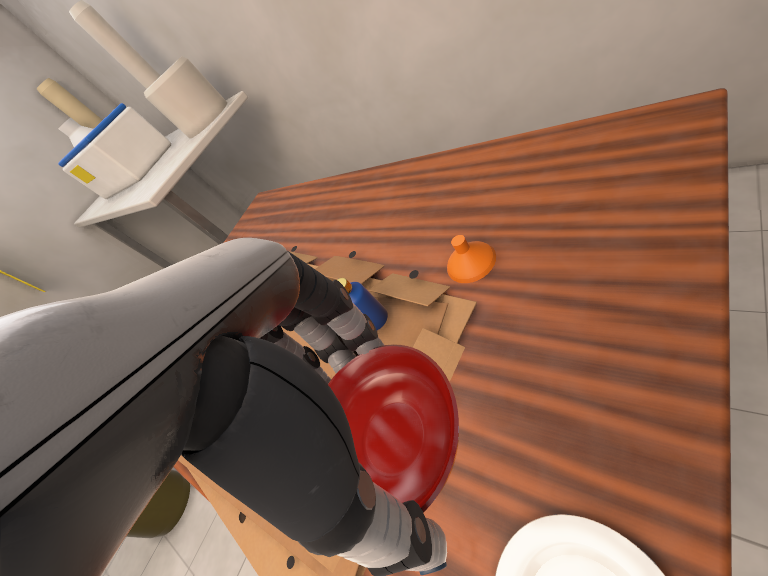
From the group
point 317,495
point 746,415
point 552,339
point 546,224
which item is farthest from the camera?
point 746,415

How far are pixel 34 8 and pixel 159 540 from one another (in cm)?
293.3

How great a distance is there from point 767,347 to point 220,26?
232.4 centimetres

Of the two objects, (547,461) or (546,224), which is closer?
(547,461)

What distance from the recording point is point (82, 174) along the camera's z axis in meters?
1.899

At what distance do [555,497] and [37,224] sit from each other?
3.023 metres

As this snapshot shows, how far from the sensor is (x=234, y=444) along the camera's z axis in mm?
92

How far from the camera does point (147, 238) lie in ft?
8.695

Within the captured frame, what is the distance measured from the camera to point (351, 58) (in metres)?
1.482

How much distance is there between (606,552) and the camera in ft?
1.197

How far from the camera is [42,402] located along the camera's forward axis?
6.1cm

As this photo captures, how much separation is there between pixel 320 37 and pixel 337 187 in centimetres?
76.0

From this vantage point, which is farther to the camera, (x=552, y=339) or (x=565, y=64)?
(x=565, y=64)

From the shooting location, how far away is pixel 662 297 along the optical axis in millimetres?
480

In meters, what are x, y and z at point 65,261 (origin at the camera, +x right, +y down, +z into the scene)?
(-2.082, -0.173, 2.301)

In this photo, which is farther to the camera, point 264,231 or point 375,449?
point 264,231

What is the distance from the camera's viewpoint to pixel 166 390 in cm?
7.8

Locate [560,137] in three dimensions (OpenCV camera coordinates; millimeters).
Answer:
(378, -322, 754)

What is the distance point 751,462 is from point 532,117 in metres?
1.268

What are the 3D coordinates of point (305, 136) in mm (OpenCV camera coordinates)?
(-447, -863, 2004)

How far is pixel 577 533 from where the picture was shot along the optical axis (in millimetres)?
384

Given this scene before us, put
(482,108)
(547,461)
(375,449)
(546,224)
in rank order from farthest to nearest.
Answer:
(482,108) > (546,224) > (547,461) > (375,449)

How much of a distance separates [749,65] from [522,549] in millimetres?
1445
